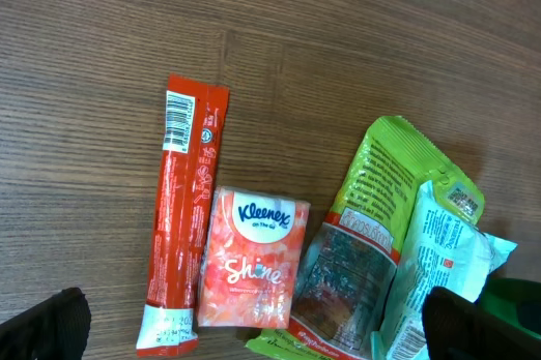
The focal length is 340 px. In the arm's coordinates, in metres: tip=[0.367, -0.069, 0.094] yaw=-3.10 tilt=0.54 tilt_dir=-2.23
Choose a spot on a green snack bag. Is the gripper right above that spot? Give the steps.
Green snack bag: pixel (350, 262)
Spot straight below the gripper: (194, 239)
Gap right in the picture ≈ 0.093 m
Gap up in the picture ≈ -0.018 m
Picture right, in the arm's axes = (cos(yaw), sin(yaw)) = (cos(-3.10), sin(-3.10)) = (-0.999, -0.042)
Picture up, in the arm's axes = (-sin(yaw), cos(yaw)) = (0.042, -0.999)
Move = gap right × picture right + gap up × picture up = 0.093 × (-0.999, -0.042) + (-0.018) × (0.042, -0.999) = (-0.094, 0.014) m
New position = tip + move = (0.367, -0.069) + (-0.094, 0.014) = (0.273, -0.055) m
Length of the move = √((-0.094)² + 0.014²) = 0.095 m
Lined up (within 0.02 m)? 0.095 ≥ 0.02, so no
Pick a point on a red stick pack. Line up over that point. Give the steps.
Red stick pack: pixel (196, 109)
Spot straight below the gripper: (194, 239)
Gap right in the picture ≈ 0.003 m
Gap up in the picture ≈ 0.072 m
Picture right, in the arm's axes = (cos(yaw), sin(yaw)) = (cos(-3.10), sin(-3.10)) = (-0.999, -0.042)
Picture up, in the arm's axes = (-sin(yaw), cos(yaw)) = (0.042, -0.999)
Move = gap right × picture right + gap up × picture up = 0.003 × (-0.999, -0.042) + 0.072 × (0.042, -0.999) = (0.000, -0.072) m
New position = tip + move = (0.367, -0.069) + (0.000, -0.072) = (0.367, -0.141) m
Length of the move = √(0.000² + (-0.072)²) = 0.072 m
Lined up before moving (within 0.02 m)? 0.072 ≥ 0.02, so no
